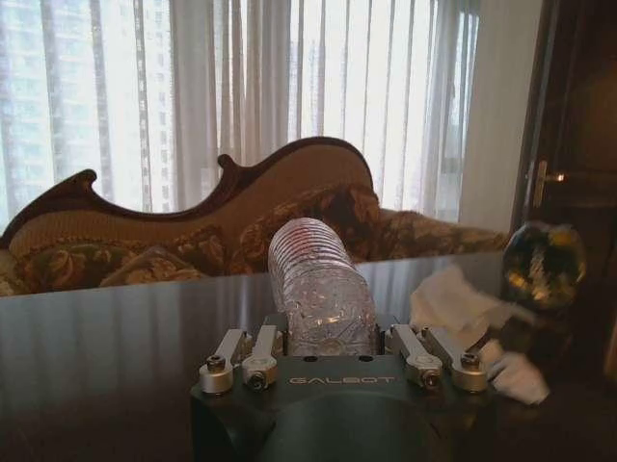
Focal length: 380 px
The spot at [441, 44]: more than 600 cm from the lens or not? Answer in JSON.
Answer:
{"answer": false}
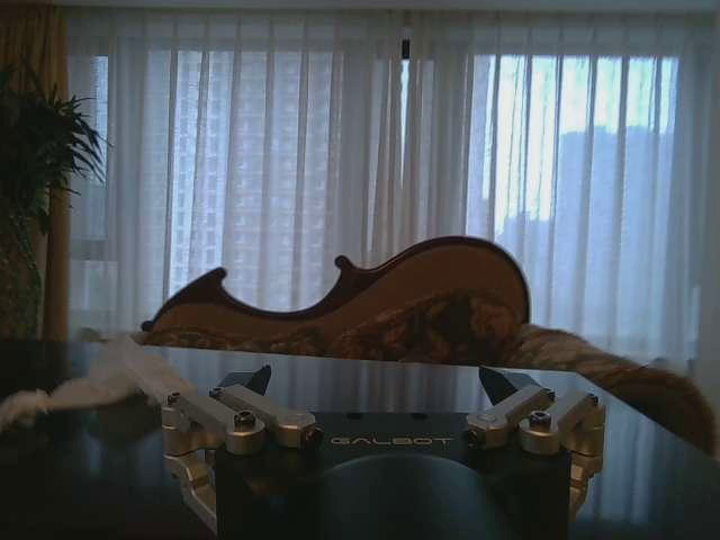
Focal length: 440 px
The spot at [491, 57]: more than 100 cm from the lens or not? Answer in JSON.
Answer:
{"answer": true}
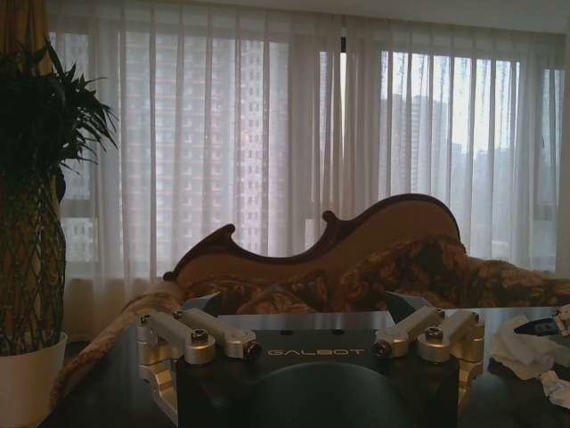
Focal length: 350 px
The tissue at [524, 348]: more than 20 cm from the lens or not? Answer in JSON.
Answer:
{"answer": true}
